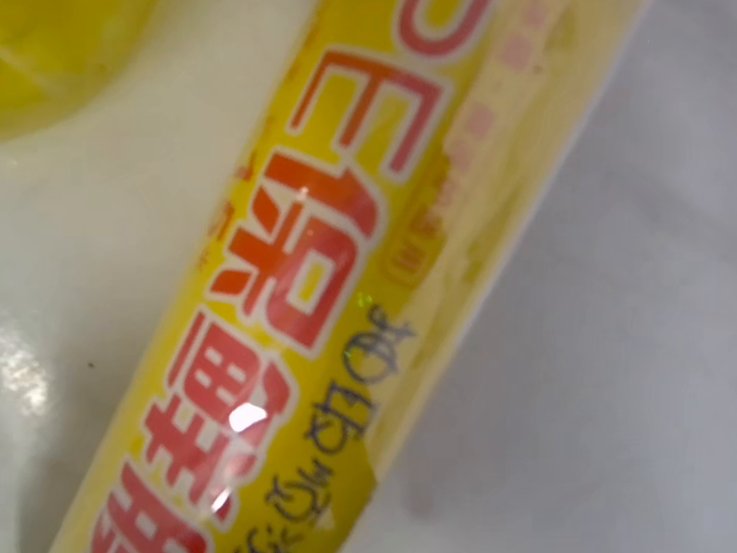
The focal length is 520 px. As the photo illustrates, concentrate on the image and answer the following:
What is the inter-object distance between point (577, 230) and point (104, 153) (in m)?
0.090

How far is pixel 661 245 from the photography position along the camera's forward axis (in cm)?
11.8

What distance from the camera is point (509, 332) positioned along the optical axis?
0.367 feet

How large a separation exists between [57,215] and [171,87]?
0.030m

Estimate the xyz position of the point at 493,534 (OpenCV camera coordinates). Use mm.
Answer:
(24, 50, 116)

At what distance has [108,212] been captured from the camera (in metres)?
0.087

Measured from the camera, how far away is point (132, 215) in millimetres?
88

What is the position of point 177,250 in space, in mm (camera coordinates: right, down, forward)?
(-35, -5, 91)

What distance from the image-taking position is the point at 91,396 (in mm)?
89

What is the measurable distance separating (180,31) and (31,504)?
8.9 cm

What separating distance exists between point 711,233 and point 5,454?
5.57 inches

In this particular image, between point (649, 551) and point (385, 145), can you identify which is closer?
point (385, 145)

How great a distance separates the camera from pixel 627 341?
0.118 m

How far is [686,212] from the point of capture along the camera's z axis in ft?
0.387

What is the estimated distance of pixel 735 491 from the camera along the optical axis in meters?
0.129

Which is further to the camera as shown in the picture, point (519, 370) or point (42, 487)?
point (519, 370)

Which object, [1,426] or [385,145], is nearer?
[385,145]

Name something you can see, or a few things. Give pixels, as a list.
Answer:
- roll (334, 288)
